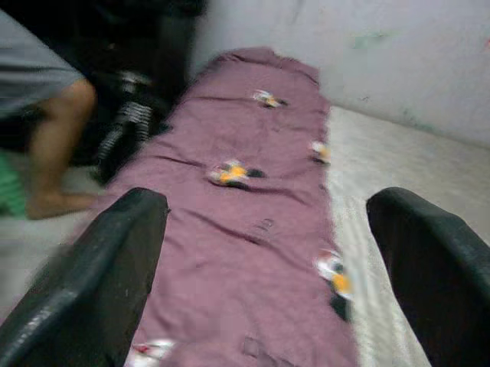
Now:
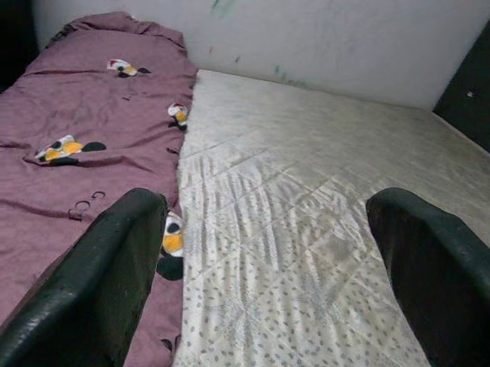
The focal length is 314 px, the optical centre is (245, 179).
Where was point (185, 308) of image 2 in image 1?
[359, 354]
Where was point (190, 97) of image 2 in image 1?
[325, 133]
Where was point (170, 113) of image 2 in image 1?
[315, 148]
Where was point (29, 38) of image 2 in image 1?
[186, 65]
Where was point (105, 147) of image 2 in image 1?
[265, 175]
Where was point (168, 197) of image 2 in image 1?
[327, 235]
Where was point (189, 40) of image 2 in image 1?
[324, 76]
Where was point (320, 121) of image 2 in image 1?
[455, 173]
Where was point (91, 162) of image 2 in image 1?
[257, 188]
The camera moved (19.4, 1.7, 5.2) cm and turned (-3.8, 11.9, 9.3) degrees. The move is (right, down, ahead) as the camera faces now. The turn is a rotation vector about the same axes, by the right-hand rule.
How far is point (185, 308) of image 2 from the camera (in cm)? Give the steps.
Same point in image 1: (359, 354)
Lens distortion: small
With the camera's turn undone = (359, 354) rotated by (3.8, -11.9, -9.3) degrees = (310, 305)
Disparity in x = 310 - 185 = 125 px
Pixels from centre = 310 - 245 = 65 px
Depth = (focal length * move right - pixels from centre * move ahead) / disparity = (314 * 19.4 - 65 * 5.2) / 125 = (6091.6 - 338) / 125 = 5753.6 / 125 = 46.0 cm
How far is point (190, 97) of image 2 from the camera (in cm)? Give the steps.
Same point in image 1: (325, 133)
Lens distortion: small
With the camera's turn undone = (325, 133) rotated by (3.8, -11.9, -9.3) degrees = (249, 106)
Disparity in x = 249 - 190 = 59 px
Pixels from centre = 249 - 245 = 4 px
Depth = (focal length * move right - pixels from centre * move ahead) / disparity = (314 * 19.4 - 4 * 5.2) / 59 = (6091.6 - 20.8) / 59 = 6070.8 / 59 = 102.9 cm
